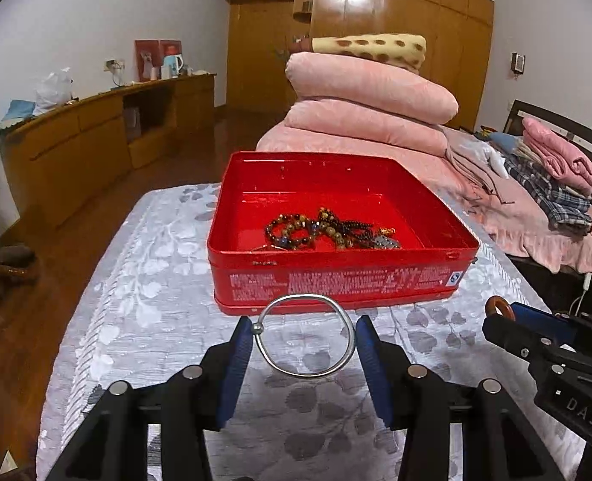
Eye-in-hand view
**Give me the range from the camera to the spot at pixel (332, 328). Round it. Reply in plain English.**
The spot at pixel (332, 328) has a depth from the camera of 8 in.

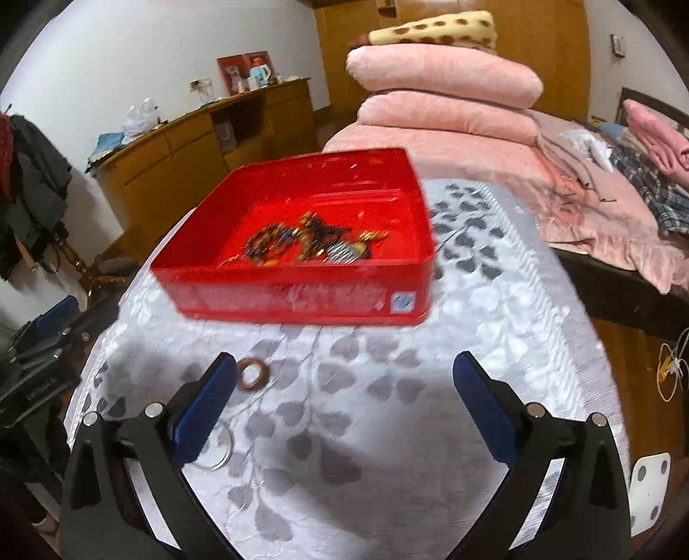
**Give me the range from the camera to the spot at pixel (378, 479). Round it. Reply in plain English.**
The spot at pixel (378, 479) has a depth from the camera of 5 in.

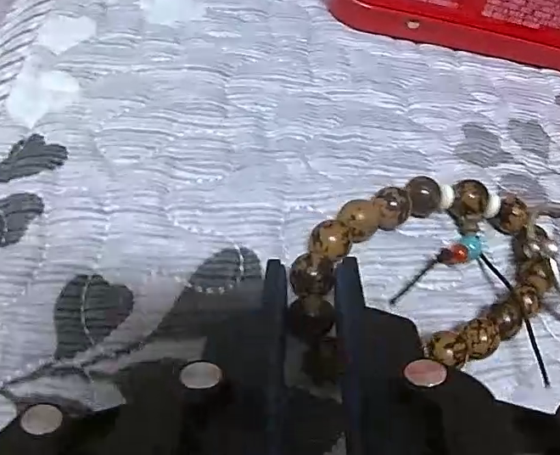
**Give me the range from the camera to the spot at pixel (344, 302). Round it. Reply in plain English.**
The spot at pixel (344, 302) has a depth from the camera of 4 in.

